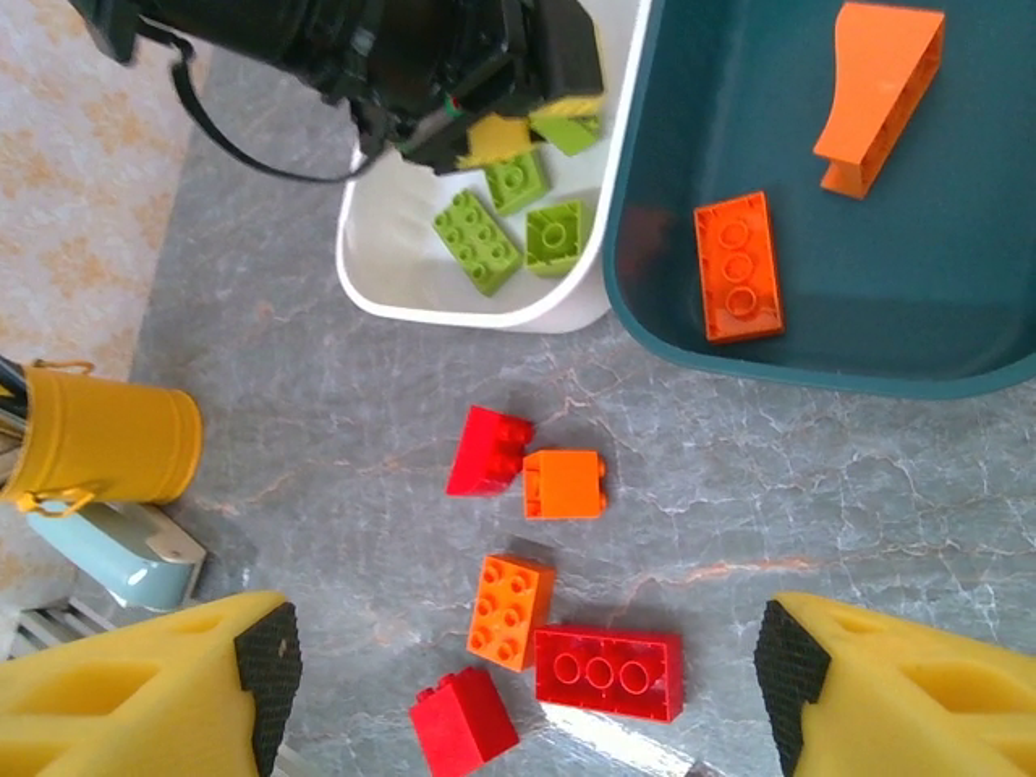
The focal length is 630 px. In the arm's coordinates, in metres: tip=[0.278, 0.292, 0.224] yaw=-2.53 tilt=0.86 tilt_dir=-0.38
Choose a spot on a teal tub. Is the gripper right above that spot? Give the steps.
Teal tub: pixel (907, 243)
Spot straight below the gripper: (790, 563)
Offset right in the picture ≈ 0.059 m
Offset up in the picture ≈ 0.129 m
Picture right, in the arm's axes = (cos(yaw), sin(yaw)) = (cos(-2.53), sin(-2.53)) = (-0.819, -0.574)
Picture up, in the arm's axes = (-sin(yaw), cos(yaw)) = (0.574, -0.819)
Move = offset right × picture right + offset up × picture up = 0.059 × (-0.819, -0.574) + 0.129 × (0.574, -0.819) = (0.026, -0.140) m
New position = tip + move = (0.278, 0.292) + (0.026, -0.140) = (0.304, 0.152) m
Length of the move = √(0.026² + (-0.140)²) = 0.142 m
Lined up (within 0.02 m)? 0.142 ≥ 0.02, so no
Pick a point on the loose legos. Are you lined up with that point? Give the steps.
Loose legos: pixel (607, 669)
Spot straight below the gripper: (790, 563)
Offset right in the picture ≈ -0.077 m
Offset up in the picture ≈ -0.046 m
Picture right, in the arm's axes = (cos(yaw), sin(yaw)) = (cos(-2.53), sin(-2.53)) = (-0.819, -0.574)
Picture up, in the arm's axes = (-sin(yaw), cos(yaw)) = (0.574, -0.819)
Move = offset right × picture right + offset up × picture up = -0.077 × (-0.819, -0.574) + (-0.046) × (0.574, -0.819) = (0.037, 0.082) m
New position = tip + move = (0.278, 0.292) + (0.037, 0.082) = (0.315, 0.374) m
Length of the move = √(0.037² + 0.082²) = 0.090 m
Lined up (within 0.02 m)? 0.090 ≥ 0.02, so no
